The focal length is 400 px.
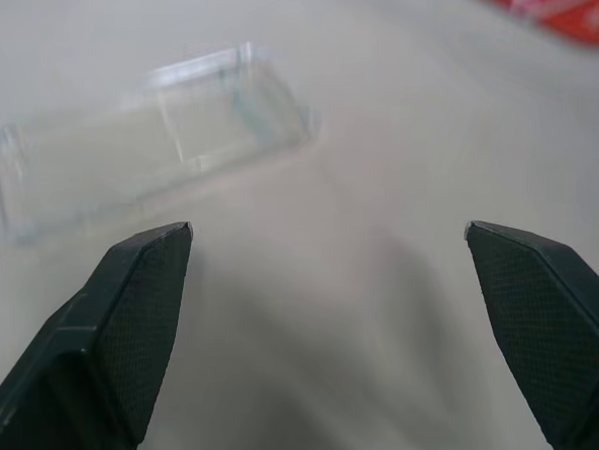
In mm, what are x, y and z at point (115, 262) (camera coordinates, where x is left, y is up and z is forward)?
(33, -7, 71)

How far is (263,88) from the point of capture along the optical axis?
175mm

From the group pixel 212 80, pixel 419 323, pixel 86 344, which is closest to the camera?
pixel 86 344

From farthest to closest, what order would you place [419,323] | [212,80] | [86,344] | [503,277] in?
[212,80], [419,323], [503,277], [86,344]

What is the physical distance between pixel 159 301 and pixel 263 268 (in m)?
0.05

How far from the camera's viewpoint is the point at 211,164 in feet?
0.49

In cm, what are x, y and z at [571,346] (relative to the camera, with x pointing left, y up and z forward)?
(-4.4, -2.0, 6.4)

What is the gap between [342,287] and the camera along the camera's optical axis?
119 millimetres

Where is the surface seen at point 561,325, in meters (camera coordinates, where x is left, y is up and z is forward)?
(-0.044, -0.017, 0.066)

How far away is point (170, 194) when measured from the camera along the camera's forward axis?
14.0 centimetres

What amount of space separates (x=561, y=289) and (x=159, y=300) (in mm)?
72

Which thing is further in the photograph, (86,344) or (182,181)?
(182,181)

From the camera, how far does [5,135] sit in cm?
15.1

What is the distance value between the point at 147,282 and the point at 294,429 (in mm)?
54

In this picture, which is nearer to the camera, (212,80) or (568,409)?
(568,409)

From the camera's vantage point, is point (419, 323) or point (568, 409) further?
point (419, 323)

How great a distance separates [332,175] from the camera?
14.8 cm

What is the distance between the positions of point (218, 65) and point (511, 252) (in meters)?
0.15

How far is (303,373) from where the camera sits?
0.11 metres

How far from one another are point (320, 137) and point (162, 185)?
6.4cm

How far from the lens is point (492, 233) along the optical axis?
89mm

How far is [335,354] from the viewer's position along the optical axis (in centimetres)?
10.9
